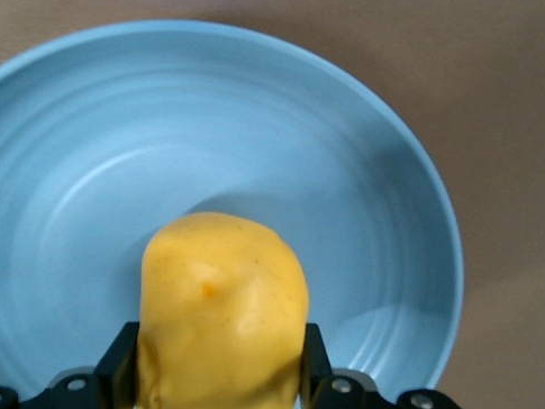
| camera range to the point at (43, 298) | 7in |
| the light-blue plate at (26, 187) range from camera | 6in |
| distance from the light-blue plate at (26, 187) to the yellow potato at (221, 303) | 3in |
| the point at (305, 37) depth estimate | 6in |
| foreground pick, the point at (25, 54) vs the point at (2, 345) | the point at (25, 54) |
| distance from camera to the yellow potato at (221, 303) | 5in |
